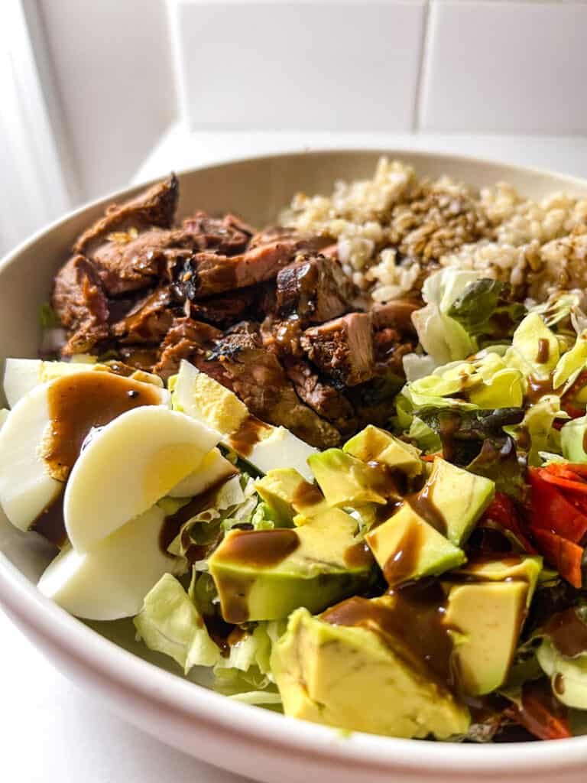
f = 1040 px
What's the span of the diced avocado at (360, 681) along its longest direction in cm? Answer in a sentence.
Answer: It comes to about 4.1 cm.
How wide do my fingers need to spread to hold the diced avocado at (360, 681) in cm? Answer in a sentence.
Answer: It's about 2.7 cm across.
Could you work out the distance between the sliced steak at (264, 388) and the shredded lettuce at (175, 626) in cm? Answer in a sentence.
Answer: They're about 7.8 cm apart.
